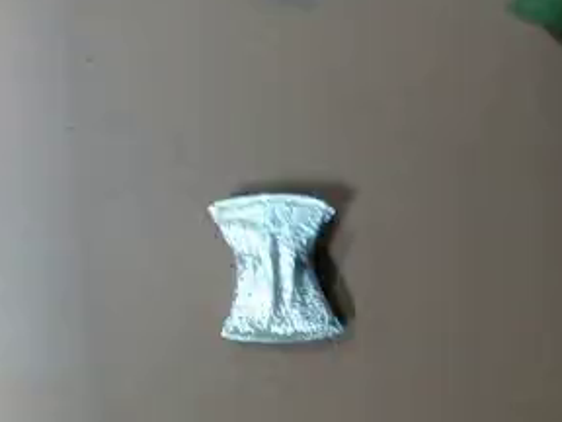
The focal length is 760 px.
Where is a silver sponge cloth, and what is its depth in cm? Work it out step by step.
Position in the image: (276, 266)
Edges: (269, 194), (282, 342)
Size in the image = √((282 - 269)² + (342 - 194)²) = 149 px
Physical size ≈ 12.0 cm
Distance from the camera = focal length · physical size / size in the image = 760 · 12.0 / 149 = 61.2 cm
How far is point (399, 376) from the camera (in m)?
0.603
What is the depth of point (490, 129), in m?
0.573
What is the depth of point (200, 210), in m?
0.591
